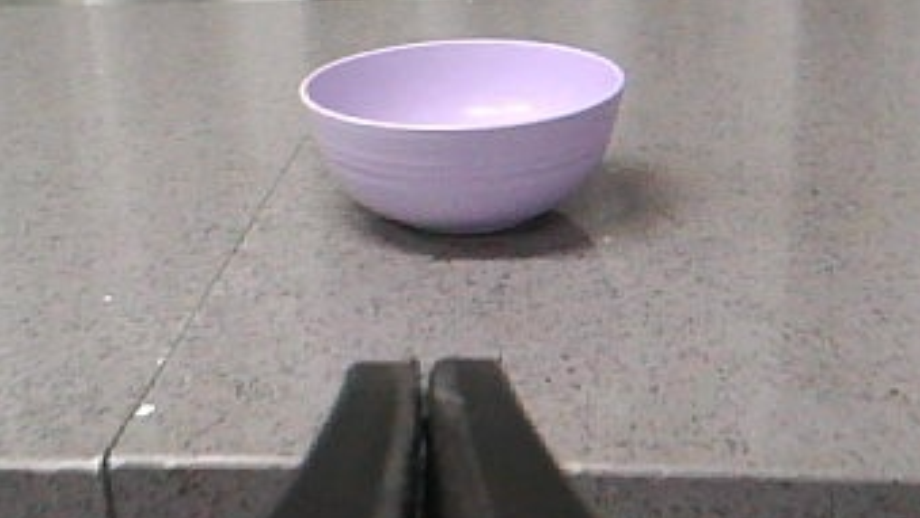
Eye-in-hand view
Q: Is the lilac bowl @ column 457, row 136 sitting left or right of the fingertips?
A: Should be right.
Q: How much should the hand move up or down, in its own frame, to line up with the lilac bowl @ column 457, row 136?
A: Move the gripper 11.0 cm down.
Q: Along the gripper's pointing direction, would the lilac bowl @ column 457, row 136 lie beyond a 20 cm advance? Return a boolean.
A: True
